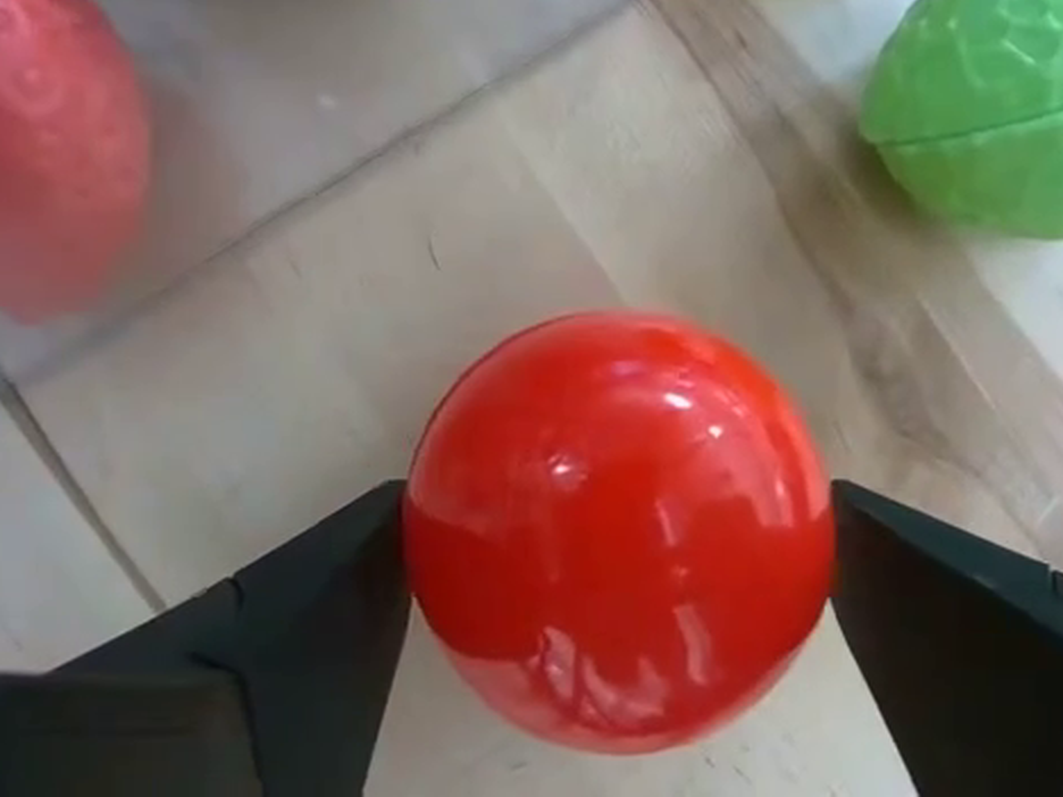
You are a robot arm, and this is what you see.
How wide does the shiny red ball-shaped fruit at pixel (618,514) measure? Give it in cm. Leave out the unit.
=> 5
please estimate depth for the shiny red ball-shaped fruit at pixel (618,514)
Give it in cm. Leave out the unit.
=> 8
